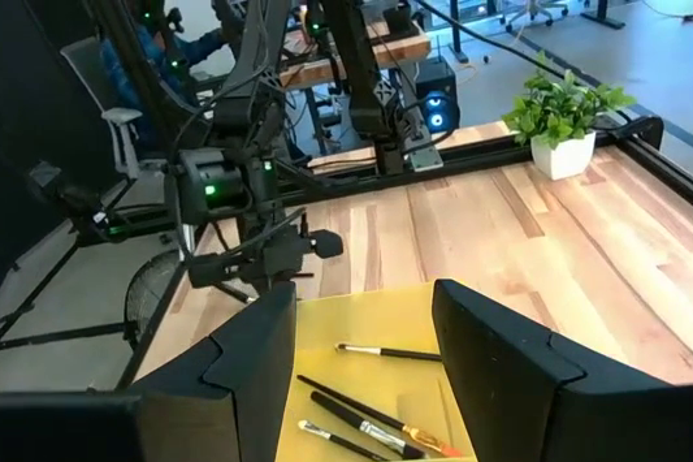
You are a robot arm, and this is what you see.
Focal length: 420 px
If I want the fingers aimed exactly at the thin dark-handled paintbrush near (x=420, y=435), how do I shift them without going forward?
(1) left 0.07m; up 0.25m
(2) left 0.07m; down 0.25m
(3) right 0.07m; down 0.25m
(4) right 0.07m; up 0.25m
Answer: 3
I want to know how far the thin dark-handled paintbrush near (x=420, y=435) is from the camera.
(1) 0.18m
(2) 0.79m
(3) 0.38m
(4) 1.65m
Answer: 3
